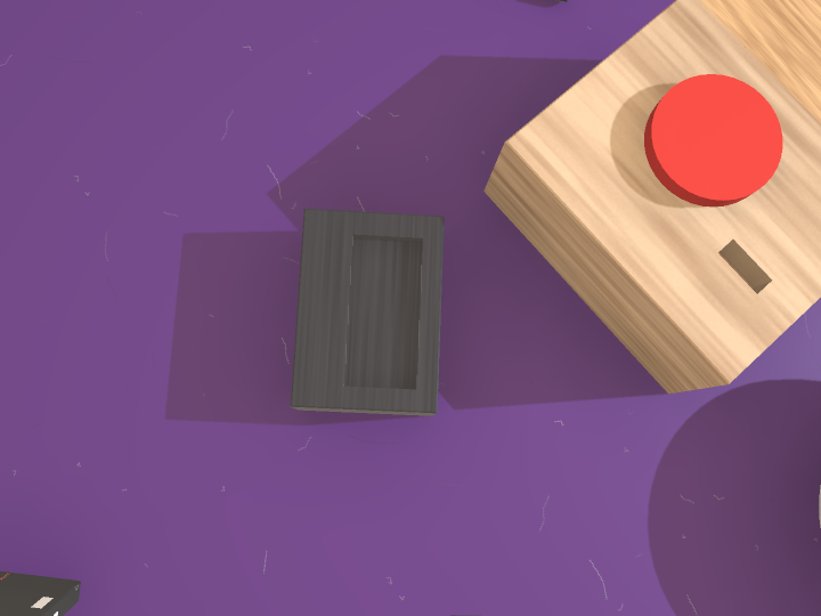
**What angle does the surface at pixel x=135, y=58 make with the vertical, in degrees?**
90°.

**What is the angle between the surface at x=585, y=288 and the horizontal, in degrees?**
90°.

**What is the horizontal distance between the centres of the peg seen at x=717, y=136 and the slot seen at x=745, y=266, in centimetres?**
4 centimetres.

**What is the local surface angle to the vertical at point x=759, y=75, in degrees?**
90°.

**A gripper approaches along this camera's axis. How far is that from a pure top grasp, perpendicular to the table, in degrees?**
10°.

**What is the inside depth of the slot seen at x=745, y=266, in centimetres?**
1 centimetre.

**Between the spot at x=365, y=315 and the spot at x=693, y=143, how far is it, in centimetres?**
11 centimetres.

